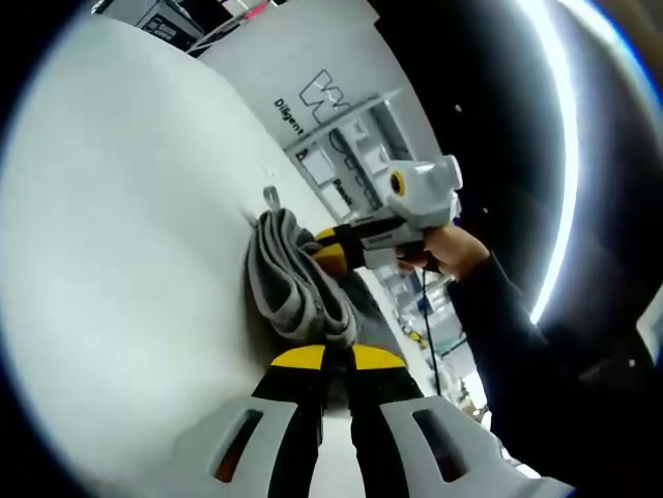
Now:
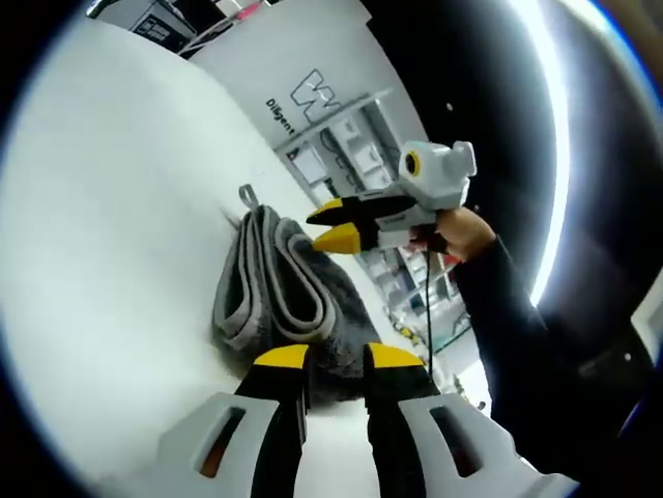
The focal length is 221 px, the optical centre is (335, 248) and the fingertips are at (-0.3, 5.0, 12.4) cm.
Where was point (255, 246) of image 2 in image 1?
[276, 246]
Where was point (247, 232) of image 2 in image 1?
[264, 232]
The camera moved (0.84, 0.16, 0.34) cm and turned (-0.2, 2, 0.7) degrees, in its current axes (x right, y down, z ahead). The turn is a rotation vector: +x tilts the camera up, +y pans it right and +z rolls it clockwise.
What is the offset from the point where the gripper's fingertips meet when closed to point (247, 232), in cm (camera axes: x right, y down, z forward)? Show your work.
Same point in image 1: (264, 232)
Lens distortion: small
With the camera's turn undone = (264, 232) rotated by (0.2, -2, -0.7) degrees = (255, 232)
Parallax in x = 255 − 247 = 8 px, too small to triangulate
Depth ≈ 22.2 cm
Right of the camera ≈ -9.5 cm
Down from the camera ≈ -1.6 cm
From the fingertips = (right, down, depth) − fingertips = (-9.5, -1.6, 22.2) − (-0.3, 5.0, 12.4) = (-9.2, -6.6, 9.8) cm
Would the fingertips close on that exact spot? no
